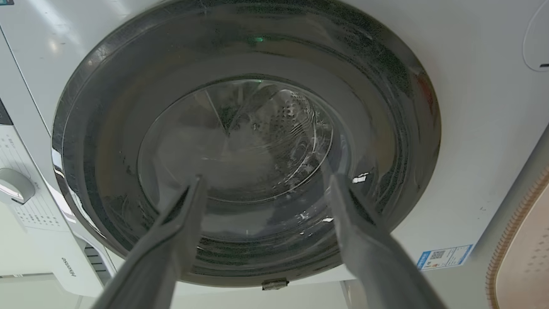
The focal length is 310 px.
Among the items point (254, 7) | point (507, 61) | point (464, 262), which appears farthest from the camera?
point (464, 262)

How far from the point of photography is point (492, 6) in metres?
0.361

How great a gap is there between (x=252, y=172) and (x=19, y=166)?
33.3 cm

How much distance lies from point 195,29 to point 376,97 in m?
0.214

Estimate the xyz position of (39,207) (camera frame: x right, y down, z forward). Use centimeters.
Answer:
(-36.0, 8.2, 46.0)

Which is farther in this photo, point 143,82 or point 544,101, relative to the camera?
point 544,101

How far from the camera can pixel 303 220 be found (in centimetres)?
54.8

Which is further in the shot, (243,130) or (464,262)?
(464,262)

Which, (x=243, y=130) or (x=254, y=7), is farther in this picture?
(x=243, y=130)

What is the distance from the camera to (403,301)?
67 mm

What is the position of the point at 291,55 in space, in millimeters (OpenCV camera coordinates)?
(17, -102, 327)

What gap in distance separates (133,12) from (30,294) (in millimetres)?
1460

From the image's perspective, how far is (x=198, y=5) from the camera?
0.902 feet

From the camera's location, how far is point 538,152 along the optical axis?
0.526 meters

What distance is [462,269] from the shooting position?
2.412 ft

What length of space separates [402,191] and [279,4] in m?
0.318

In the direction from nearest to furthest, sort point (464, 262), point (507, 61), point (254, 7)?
point (254, 7) → point (507, 61) → point (464, 262)

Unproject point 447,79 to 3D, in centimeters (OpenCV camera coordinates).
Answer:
(21.9, -9.5, 40.6)

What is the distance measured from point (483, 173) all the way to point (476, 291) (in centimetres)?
34.5

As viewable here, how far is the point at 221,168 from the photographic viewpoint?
495mm

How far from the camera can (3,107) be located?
14.41 inches

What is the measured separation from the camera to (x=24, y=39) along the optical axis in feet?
1.046

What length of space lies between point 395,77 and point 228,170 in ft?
0.914
